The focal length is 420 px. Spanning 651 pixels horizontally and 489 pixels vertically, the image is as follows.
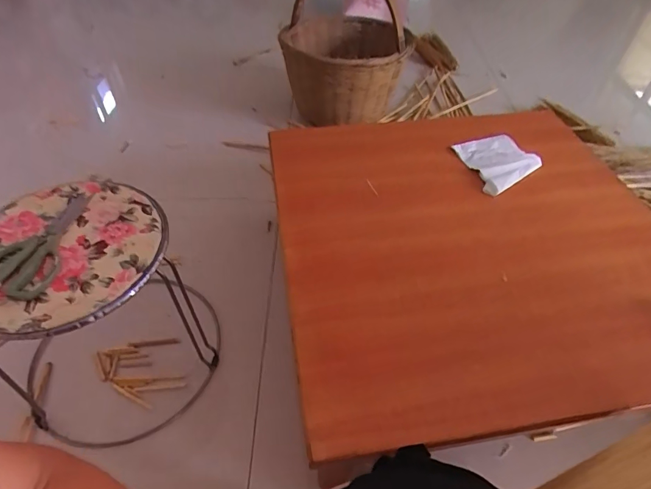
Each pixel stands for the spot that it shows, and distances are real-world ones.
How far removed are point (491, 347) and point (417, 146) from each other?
0.448m

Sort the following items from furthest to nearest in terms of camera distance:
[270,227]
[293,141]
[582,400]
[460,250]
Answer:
[270,227], [293,141], [460,250], [582,400]

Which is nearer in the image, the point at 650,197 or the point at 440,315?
the point at 440,315

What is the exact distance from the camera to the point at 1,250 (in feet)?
1.926

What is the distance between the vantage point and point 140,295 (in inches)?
36.71

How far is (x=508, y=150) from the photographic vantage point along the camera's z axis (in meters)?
0.905

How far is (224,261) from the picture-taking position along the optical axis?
110.2 cm

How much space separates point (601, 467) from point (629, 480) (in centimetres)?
6.5

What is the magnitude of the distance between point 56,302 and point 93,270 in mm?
60

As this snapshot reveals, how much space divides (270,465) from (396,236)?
18.35 inches

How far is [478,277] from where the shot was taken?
661 millimetres

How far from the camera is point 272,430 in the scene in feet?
2.554

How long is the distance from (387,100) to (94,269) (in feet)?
3.450

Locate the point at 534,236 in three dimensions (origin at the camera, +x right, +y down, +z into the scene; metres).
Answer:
(0.365, -0.013, 0.725)

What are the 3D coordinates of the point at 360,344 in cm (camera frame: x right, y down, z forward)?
(4.8, 13.8, 57.8)

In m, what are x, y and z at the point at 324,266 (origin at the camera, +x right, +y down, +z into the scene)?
(-0.001, 0.036, 0.688)

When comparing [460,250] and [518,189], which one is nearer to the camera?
[460,250]

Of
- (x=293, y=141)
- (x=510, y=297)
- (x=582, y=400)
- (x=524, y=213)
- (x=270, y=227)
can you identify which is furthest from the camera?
(x=270, y=227)

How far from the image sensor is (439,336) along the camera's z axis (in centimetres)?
58.9

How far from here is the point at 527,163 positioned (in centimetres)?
85.6

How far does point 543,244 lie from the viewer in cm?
71.2

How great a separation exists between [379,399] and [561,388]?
0.773 ft

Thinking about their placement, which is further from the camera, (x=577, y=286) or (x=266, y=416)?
(x=266, y=416)
